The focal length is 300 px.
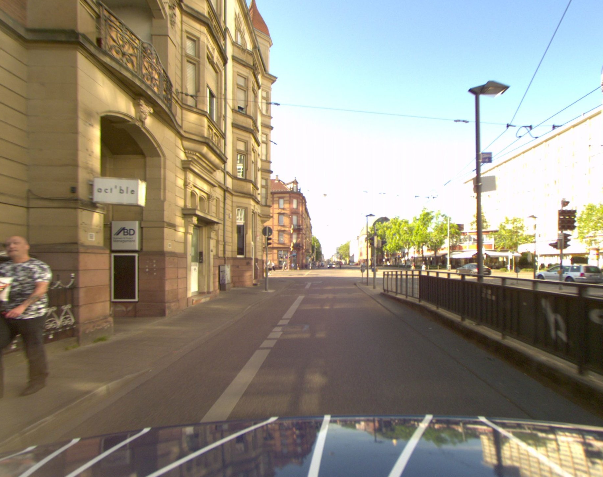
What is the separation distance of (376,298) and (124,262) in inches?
385

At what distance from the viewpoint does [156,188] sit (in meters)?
8.96

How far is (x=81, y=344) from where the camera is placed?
5.73 metres

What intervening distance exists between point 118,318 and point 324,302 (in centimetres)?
705

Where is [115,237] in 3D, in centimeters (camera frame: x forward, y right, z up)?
(886, -508, -2)

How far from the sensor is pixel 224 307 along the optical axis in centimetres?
1083

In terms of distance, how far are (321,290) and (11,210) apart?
14.1 m

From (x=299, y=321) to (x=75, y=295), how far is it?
16.8ft

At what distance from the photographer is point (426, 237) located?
63.9 meters

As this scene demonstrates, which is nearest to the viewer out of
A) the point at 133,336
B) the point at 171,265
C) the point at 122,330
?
the point at 133,336

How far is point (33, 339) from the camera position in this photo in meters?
3.58

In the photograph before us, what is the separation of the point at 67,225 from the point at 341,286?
55.4 ft

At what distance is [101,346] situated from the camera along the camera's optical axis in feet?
19.9

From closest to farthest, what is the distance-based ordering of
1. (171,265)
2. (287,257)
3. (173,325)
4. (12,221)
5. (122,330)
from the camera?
(12,221) → (122,330) → (173,325) → (171,265) → (287,257)

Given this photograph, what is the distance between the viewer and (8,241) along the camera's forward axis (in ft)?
18.8

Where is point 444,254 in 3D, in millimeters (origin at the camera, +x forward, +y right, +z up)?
(66123, 33225, -3573)

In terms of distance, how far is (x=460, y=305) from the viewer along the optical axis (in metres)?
5.56

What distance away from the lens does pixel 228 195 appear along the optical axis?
57.1 feet

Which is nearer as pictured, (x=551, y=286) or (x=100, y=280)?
(x=100, y=280)

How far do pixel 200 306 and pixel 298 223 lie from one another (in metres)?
55.8

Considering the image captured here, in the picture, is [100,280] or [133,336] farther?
[133,336]

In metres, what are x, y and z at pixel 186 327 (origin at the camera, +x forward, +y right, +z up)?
(8.12, -3.00, -2.38)

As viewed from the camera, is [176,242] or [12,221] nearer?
[12,221]
